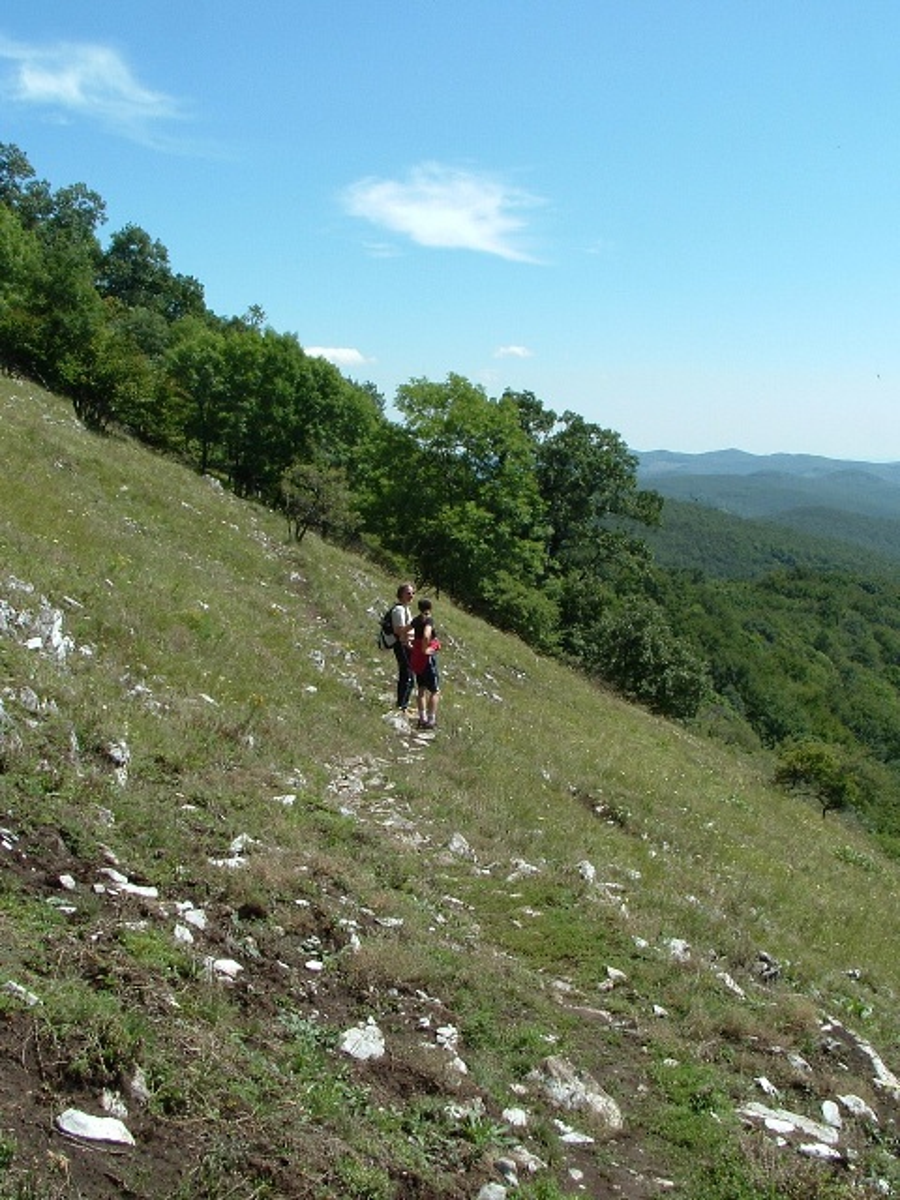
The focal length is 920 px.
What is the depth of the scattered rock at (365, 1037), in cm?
591.8
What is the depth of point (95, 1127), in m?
4.29
